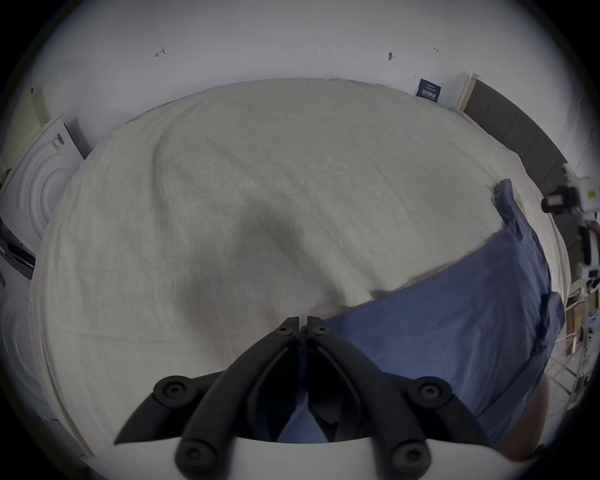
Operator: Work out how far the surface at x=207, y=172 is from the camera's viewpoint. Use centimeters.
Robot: 19.6cm
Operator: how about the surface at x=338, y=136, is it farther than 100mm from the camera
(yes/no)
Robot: yes
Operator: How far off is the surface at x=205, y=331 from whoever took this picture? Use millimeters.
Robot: 117mm
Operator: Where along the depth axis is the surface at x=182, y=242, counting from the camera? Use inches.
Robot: 5.9in
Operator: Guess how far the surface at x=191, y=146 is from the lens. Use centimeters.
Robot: 22.9cm
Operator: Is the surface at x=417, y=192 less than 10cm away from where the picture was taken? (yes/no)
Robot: no
